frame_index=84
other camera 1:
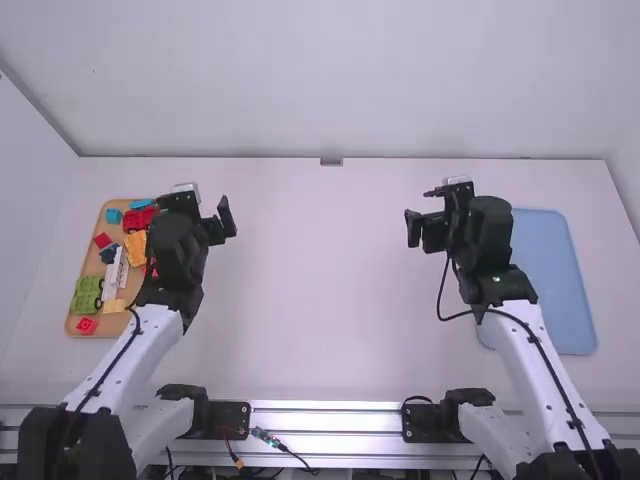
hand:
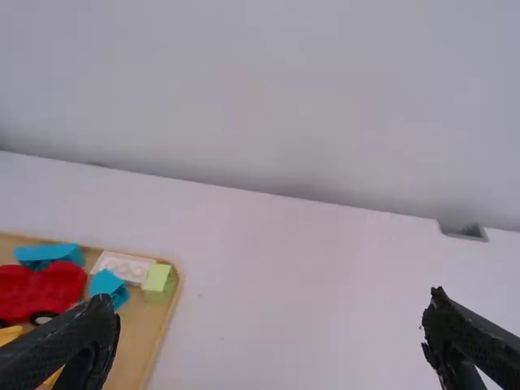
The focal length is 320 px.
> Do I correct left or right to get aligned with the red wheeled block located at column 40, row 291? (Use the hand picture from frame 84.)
left
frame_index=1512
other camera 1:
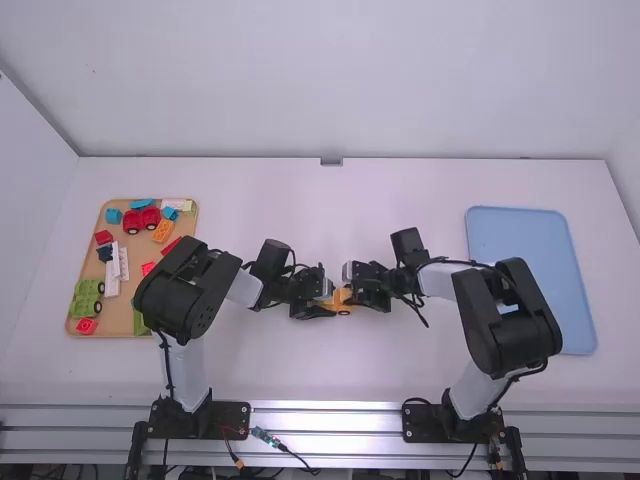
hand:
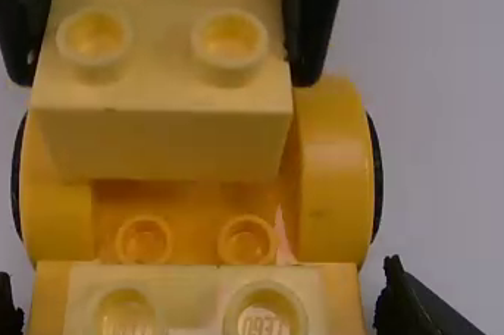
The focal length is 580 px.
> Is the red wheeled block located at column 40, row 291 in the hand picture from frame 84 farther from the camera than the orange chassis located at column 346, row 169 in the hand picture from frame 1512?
yes
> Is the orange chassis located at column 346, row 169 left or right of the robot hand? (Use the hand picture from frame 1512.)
right
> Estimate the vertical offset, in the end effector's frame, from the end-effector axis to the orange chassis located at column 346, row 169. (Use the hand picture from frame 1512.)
up 1 inch
